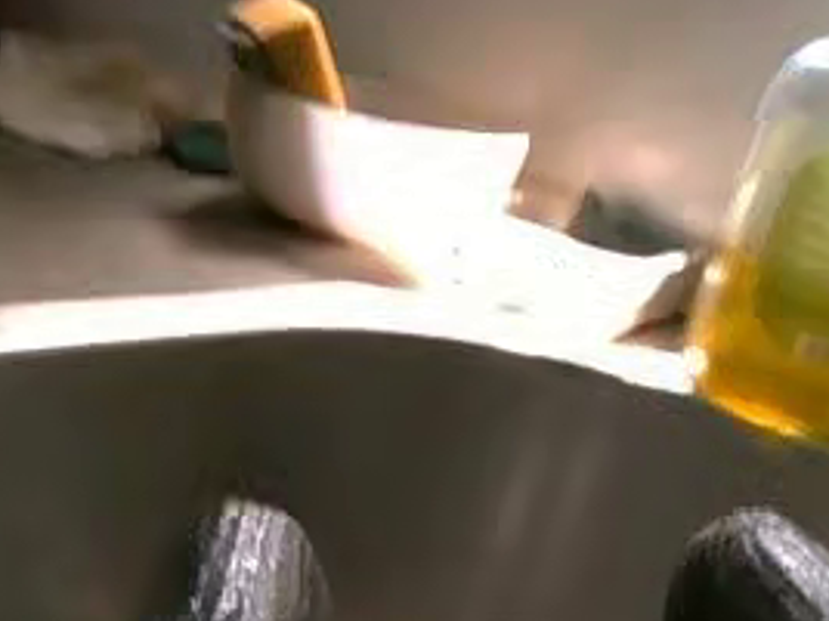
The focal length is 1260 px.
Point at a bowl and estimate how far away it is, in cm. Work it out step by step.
Pixel: (382, 174)
Opposite edges: (227, 118), (506, 208)
Size in the image = √((506 − 227)² + (208 − 118)²) = 293 px
Physical size ≈ 12.0 cm
Depth = focal length × physical size / size in the image = 1260 × 12.0 / 293 = 51.6 cm
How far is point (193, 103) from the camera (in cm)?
65.3
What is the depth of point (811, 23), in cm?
45.8
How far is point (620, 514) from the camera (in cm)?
44.2
